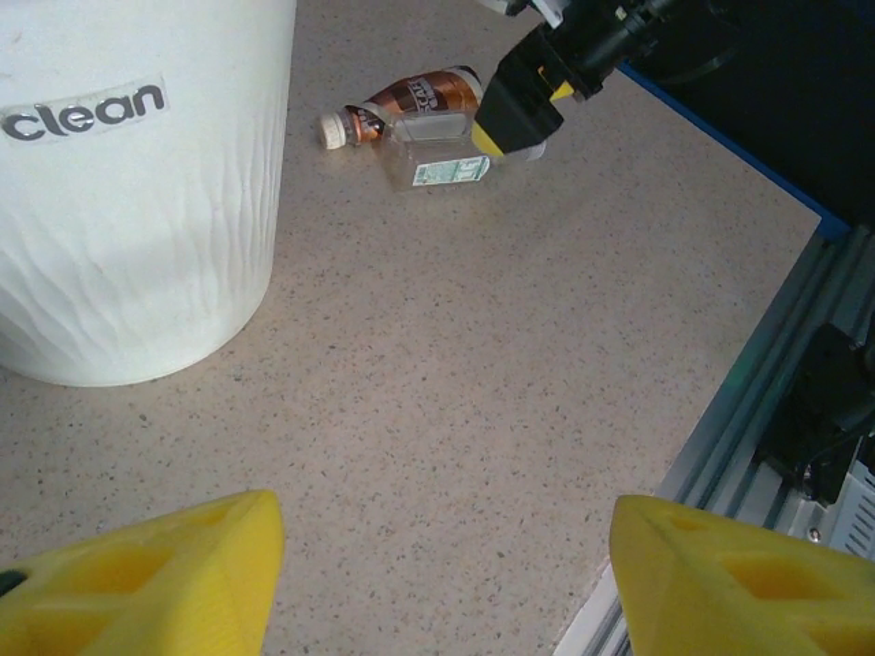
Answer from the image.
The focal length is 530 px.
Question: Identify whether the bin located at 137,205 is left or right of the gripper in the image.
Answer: left

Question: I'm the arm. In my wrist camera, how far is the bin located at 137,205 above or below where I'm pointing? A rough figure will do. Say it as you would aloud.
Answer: sixteen millimetres up

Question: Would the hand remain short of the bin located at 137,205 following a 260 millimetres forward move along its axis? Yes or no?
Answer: no

